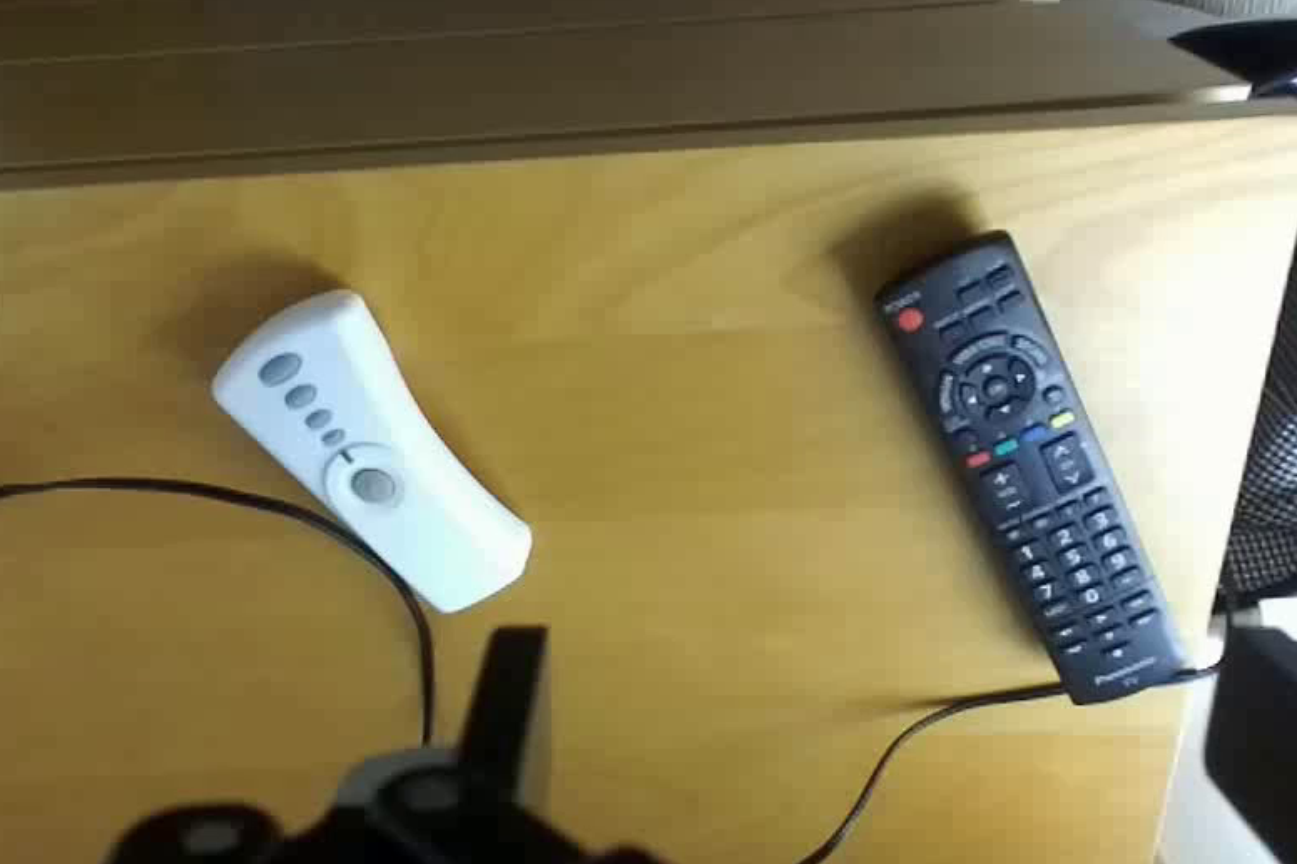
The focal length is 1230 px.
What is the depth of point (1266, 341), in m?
0.444
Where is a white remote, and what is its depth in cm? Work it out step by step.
Position in the image: (308, 381)
Endpoints: (269, 321), (474, 604)
Apparent size = √((474 - 269)² + (604 - 321)²) = 349 px
Physical size ≈ 12.8 cm
Depth = focal length · physical size / apparent size = 1230 · 12.8 / 349 = 45.1 cm
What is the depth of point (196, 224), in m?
0.423
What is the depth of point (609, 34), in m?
0.609
